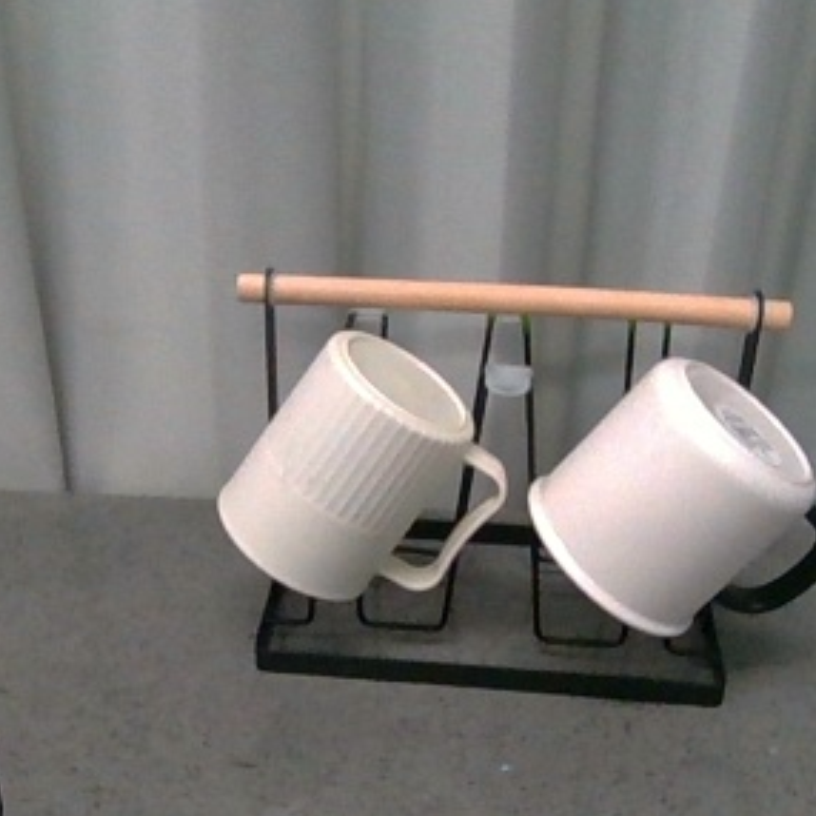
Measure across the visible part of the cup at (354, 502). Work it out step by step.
Real size ≈ 11.4 cm
Opposite edges: (291, 589), (444, 382)
Apparent size = √((444 − 291)² + (589 − 382)²) = 257 px
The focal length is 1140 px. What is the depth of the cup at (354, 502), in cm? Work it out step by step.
Distance = focal length × real size ÷ apparent size = 1140 × 11.4 ÷ 257 = 50.6 cm
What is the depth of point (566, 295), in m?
0.512
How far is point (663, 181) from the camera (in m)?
0.607
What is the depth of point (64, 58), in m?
0.585
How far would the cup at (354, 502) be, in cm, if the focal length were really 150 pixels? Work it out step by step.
Distance = focal length × real size ÷ apparent size = 150 × 11.4 ÷ 257 = 6.7 cm
